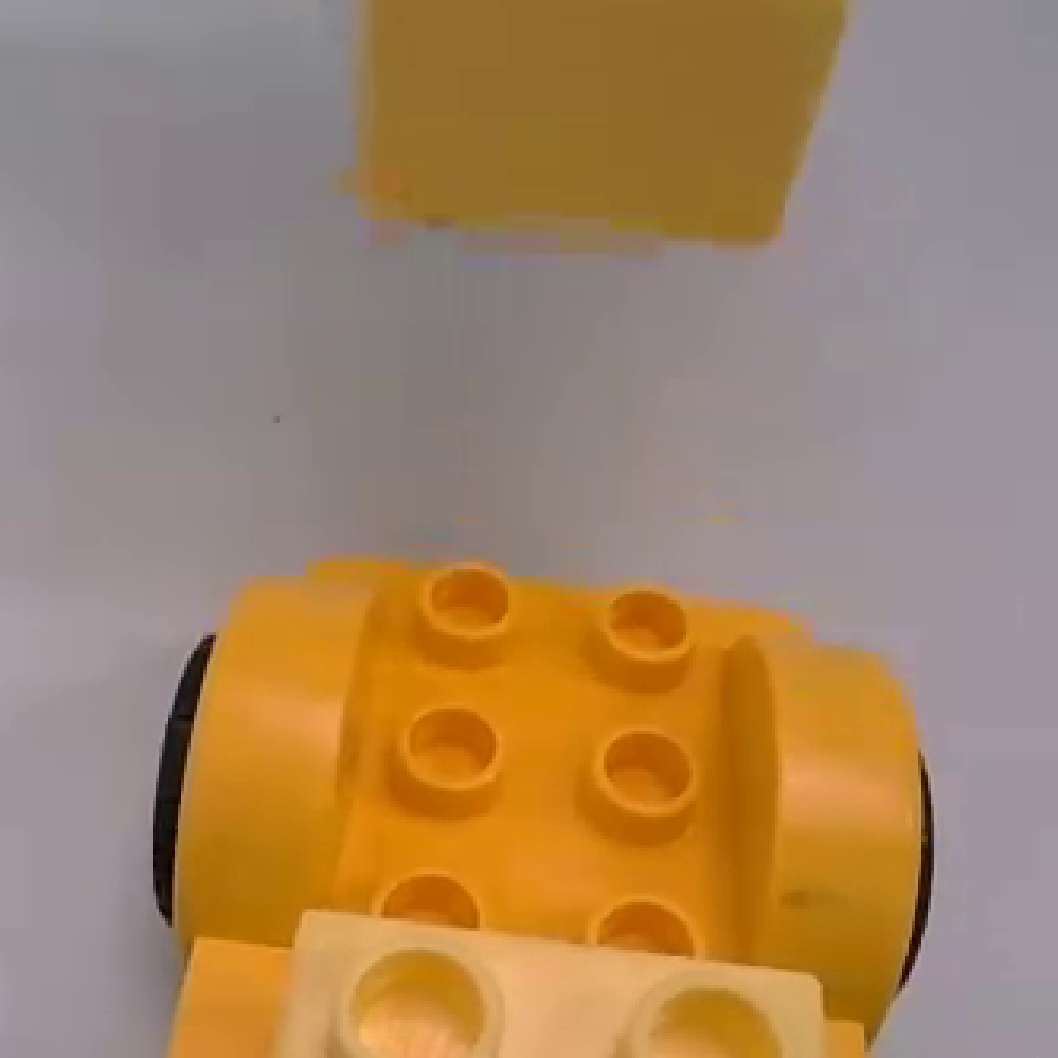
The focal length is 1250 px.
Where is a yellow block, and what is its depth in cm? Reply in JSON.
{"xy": [643, 770], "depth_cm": 10.6}
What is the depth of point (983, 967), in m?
0.119
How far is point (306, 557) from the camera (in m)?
0.146
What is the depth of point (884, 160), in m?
0.215
